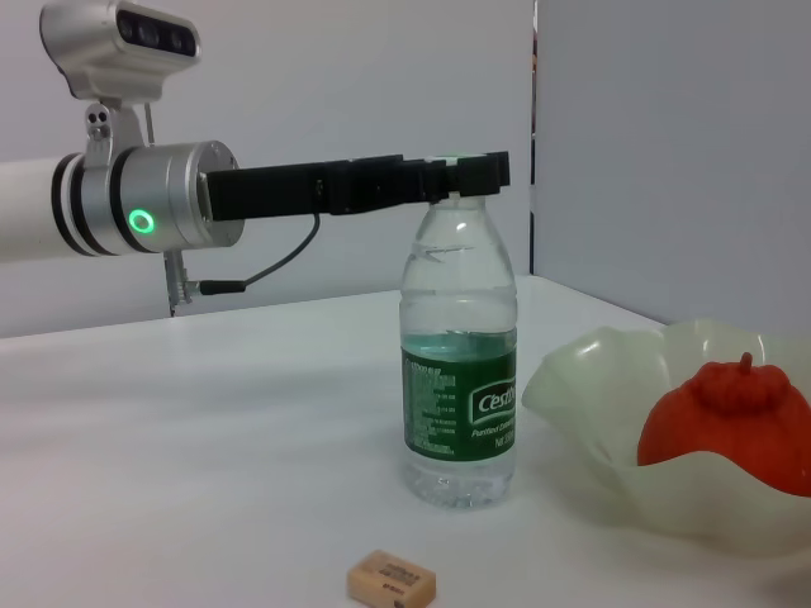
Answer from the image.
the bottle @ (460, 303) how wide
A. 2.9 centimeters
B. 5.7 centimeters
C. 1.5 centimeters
B.
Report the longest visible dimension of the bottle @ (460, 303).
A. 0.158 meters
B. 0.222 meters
A.
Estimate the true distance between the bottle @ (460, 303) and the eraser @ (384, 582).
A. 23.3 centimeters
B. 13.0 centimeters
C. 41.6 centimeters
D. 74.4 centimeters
B.
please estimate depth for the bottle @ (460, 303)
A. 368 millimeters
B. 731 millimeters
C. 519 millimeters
A.
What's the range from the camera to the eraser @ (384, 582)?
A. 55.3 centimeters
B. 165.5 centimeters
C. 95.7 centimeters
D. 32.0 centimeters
D.
